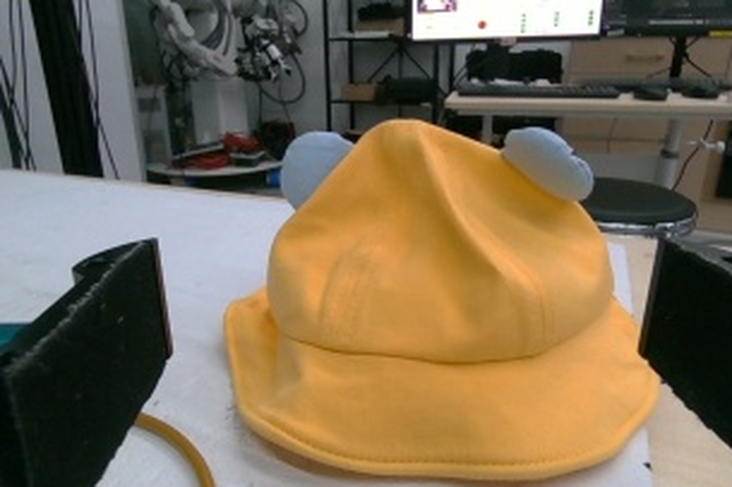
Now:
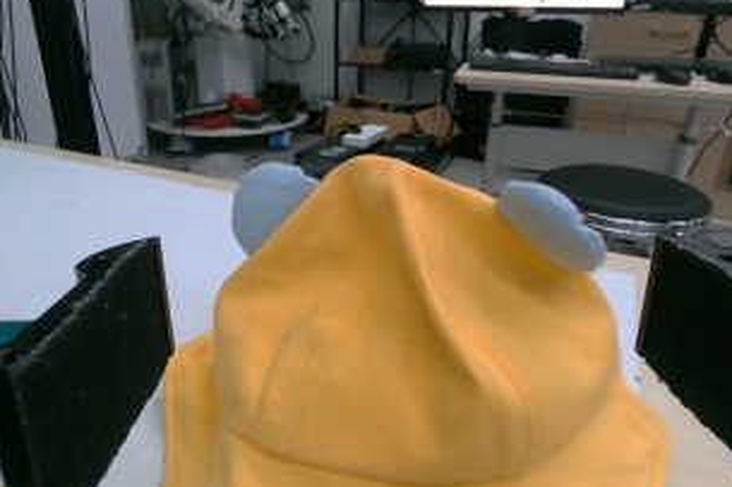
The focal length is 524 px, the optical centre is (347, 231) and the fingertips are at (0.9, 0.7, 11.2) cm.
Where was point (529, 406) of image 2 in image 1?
[541, 293]
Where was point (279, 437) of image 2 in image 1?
[340, 335]
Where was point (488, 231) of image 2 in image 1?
[497, 175]
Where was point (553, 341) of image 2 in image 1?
[557, 257]
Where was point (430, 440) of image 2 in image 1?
[464, 324]
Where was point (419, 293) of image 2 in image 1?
[447, 217]
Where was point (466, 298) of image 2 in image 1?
[484, 226]
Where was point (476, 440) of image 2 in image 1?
[501, 320]
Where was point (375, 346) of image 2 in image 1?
[412, 261]
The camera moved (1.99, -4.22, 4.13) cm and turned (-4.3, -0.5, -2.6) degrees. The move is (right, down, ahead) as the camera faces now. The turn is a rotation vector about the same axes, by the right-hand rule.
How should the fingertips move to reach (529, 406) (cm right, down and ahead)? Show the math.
In image 1: (541, 293)
Lens distortion: small
Without the rotation = (541, 293) rotated by (4.3, 0.5, 2.6) degrees = (543, 262)
Parallax in y = 262 − 406 = -144 px
Pixels from centre = 262 − 231 = 31 px
Depth = (focal length × move down − pixels from centre × move ahead) ÷ parallax = (524 × (-4.22) − 31 × 4.13) ÷ (-144) = (-2211.28 − 128.03) ÷ (-144) = -2339.31 ÷ (-144) = 16.2 cm
Right of the camera = (x − centre x) × depth ÷ focal length = (529 − 347) × 16.2 ÷ 524 = 5.6 cm
Down from the camera = (y − centre y) × depth ÷ focal length = (406 − 231) × 16.2 ÷ 524 = 5.4 cm
From the fingertips = (right, down, depth) − fingertips = (5.6, 5.4, 16.2) − (0.9, 0.7, 11.2) = (4.7, 4.7, 5.0) cm
Would closing now pinch that exact spot? no
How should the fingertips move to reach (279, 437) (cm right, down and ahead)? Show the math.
In image 1: (340, 335)
Lens distortion: small
Without the rotation = (340, 335) rotated by (4.3, 0.5, 2.6) degrees = (341, 294)
Parallax in y = 294 − 437 = -143 px
Pixels from centre = 294 − 231 = 63 px
Depth = (focal length × move down − pixels from centre × move ahead) ÷ parallax = (524 × (-4.22) − 63 × 4.13) ÷ (-143) = (-2211.28 − 260.19) ÷ (-143) = -2471.47 ÷ (-143) = 17.3 cm
Right of the camera = (x − centre x) × depth ÷ focal length = (279 − 347) × 17.3 ÷ 524 = -2.2 cm
Down from the camera = (y − centre y) × depth ÷ focal length = (437 − 231) × 17.3 ÷ 524 = 6.8 cm
From the fingertips = (right, down, depth) − fingertips = (-2.2, 6.8, 17.3) − (0.9, 0.7, 11.2) = (-3.1, 6.1, 6.1) cm
Would closing now pinch that exact spot? no
